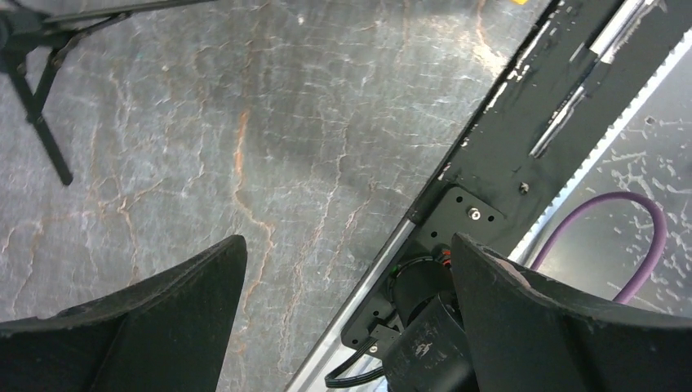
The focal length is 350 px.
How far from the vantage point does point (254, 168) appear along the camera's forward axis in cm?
29.6

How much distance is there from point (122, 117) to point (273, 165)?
4.68 inches

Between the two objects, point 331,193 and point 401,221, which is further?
point 401,221

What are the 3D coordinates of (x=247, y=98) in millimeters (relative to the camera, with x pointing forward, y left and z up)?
(275, 81, 77)

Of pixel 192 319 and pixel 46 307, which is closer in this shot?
pixel 192 319

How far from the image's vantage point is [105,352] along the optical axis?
0.063m

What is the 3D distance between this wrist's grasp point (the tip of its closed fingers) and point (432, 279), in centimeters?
17.3

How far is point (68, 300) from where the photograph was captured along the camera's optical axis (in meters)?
0.316

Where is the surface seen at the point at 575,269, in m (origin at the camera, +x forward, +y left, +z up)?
(0.378, -0.242, -0.078)

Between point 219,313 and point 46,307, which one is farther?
point 46,307

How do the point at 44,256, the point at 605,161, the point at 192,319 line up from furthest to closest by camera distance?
the point at 605,161
the point at 44,256
the point at 192,319

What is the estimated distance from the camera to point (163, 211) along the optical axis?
29.8cm

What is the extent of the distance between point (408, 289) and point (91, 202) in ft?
0.902

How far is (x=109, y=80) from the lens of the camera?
25.8 centimetres

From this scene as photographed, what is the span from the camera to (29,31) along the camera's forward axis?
0.187m

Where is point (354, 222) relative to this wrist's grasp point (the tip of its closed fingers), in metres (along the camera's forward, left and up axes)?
(0.177, -0.005, -0.005)

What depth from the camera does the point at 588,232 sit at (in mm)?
362

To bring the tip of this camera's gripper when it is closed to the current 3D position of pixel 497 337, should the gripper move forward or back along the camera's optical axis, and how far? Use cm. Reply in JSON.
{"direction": "back", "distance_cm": 4.8}

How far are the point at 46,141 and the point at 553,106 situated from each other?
0.400 metres

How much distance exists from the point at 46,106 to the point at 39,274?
14.9 centimetres

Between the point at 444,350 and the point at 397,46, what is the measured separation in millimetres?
223

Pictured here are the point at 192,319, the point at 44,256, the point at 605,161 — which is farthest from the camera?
the point at 605,161

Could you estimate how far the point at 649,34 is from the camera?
0.297m

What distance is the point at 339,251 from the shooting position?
0.336 metres

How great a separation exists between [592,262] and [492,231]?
0.135m

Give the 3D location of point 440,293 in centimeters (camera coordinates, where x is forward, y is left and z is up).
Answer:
(24.8, -6.2, -6.8)

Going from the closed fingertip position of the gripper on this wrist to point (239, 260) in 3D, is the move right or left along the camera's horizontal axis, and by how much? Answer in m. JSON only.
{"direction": "left", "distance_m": 0.042}
